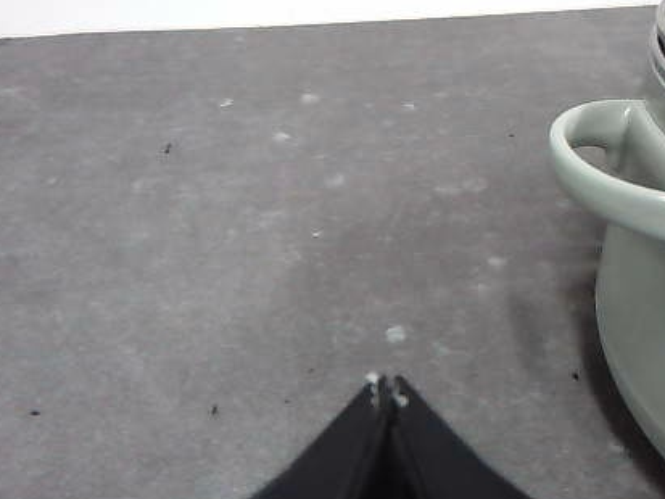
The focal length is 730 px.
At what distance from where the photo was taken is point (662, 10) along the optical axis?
242 mm

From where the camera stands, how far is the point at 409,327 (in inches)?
13.01

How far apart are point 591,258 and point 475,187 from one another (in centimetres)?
9.5

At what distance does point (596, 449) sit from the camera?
0.263 meters

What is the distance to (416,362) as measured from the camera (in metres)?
0.311

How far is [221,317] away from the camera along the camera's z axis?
34.7 cm

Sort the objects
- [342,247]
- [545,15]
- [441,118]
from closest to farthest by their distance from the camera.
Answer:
1. [342,247]
2. [441,118]
3. [545,15]

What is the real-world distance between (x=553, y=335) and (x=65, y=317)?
0.226 meters

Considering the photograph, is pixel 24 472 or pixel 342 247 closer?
pixel 24 472

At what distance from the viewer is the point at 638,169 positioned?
8.40 inches

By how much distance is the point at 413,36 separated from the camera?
686 millimetres

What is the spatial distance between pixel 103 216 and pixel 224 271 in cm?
10.0

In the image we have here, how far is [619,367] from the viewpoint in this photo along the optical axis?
9.81 inches

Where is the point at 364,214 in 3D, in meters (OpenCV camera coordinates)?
(0.018, -0.020, 0.416)

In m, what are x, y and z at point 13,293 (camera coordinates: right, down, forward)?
(-0.157, 0.022, 0.376)

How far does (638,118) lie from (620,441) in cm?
12.2

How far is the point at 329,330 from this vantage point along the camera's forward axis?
333 mm

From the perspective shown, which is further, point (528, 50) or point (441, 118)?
point (528, 50)

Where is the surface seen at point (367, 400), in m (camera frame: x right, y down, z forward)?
(0.006, 0.025, 0.119)

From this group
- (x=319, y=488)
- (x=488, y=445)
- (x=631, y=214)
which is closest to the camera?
(x=319, y=488)

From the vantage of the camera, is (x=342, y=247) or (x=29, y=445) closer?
(x=29, y=445)

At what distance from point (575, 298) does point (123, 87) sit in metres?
0.427

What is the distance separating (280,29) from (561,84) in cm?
29.4
